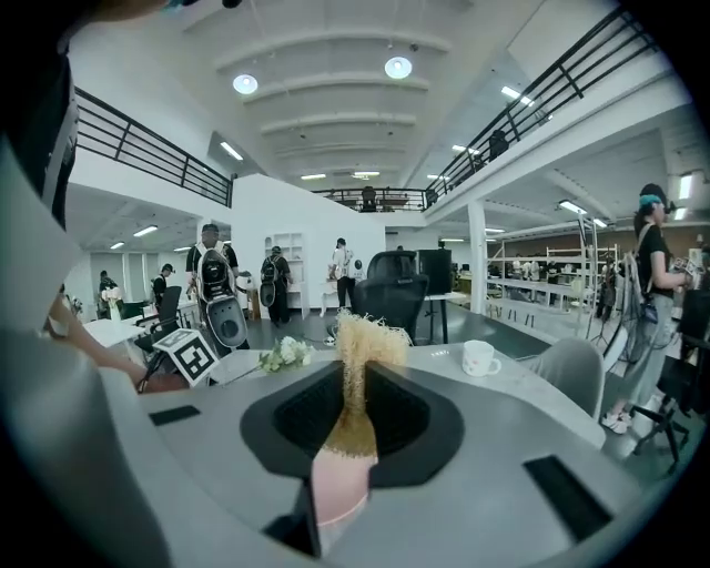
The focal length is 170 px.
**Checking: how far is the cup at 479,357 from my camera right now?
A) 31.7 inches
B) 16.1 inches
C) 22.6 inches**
B) 16.1 inches

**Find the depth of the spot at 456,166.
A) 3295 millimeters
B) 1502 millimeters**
A) 3295 millimeters

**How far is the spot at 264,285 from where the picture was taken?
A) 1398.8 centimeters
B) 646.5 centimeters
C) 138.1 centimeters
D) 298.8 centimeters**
D) 298.8 centimeters

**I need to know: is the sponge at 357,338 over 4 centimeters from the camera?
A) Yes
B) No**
A) Yes

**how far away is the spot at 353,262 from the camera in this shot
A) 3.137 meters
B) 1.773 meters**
A) 3.137 meters

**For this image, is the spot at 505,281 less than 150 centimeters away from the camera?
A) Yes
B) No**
B) No

